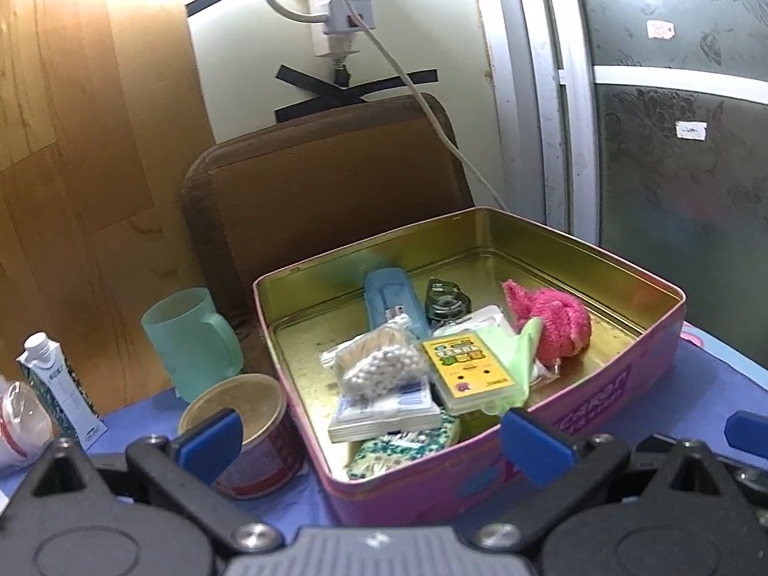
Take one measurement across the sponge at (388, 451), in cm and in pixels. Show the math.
Physical size ≈ 8.0 cm
Endpoints: (345, 468), (459, 425)
Apparent size = √((459 - 345)² + (468 - 425)²) = 122 px
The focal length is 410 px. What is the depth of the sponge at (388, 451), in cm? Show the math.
Distance = focal length · physical size / apparent size = 410 · 8.0 / 122 = 26.9 cm
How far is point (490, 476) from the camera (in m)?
0.22
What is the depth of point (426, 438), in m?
0.26
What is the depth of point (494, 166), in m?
0.60
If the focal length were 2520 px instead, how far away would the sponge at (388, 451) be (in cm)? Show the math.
Distance = focal length · physical size / apparent size = 2520 · 8.0 / 122 = 165.2 cm
